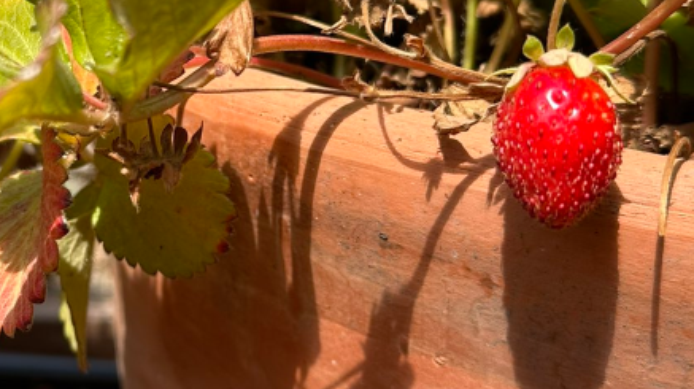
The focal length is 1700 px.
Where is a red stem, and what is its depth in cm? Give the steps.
Pixel: (369, 56)
Edge pixels: (258, 37), (488, 80)
Size in the image = √((488 − 258)² + (80 − 37)²) = 234 px
True size ≈ 3.7 cm
Depth = focal length × true size / size in the image = 1700 × 3.7 / 234 = 26.9 cm
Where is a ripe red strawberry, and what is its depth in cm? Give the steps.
Pixel: (556, 137)
Edge pixels: (555, 50), (561, 227)
Size in the image = √((561 − 555)² + (227 − 50)²) = 177 px
True size ≈ 2.4 cm
Depth = focal length × true size / size in the image = 1700 × 2.4 / 177 = 23.1 cm
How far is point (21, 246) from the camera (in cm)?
24.5
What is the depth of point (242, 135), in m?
0.28
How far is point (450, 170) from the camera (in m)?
0.26
